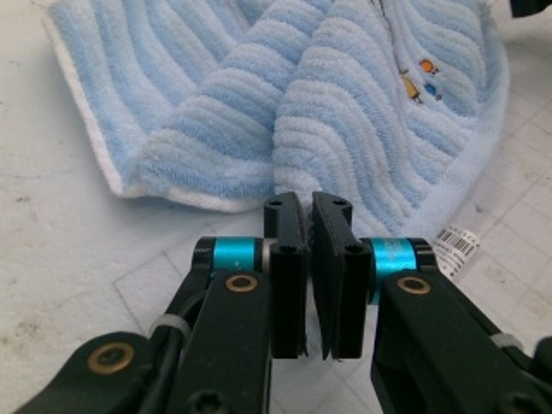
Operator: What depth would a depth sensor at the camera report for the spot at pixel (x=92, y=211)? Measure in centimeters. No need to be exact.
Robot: 14
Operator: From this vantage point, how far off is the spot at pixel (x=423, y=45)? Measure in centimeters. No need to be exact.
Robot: 19
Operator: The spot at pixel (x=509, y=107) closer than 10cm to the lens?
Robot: no
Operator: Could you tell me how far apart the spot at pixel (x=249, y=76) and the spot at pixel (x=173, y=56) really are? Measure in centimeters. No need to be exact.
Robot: 6
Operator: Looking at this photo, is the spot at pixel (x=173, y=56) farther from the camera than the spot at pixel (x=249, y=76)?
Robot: yes
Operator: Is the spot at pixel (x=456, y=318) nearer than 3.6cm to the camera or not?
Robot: no
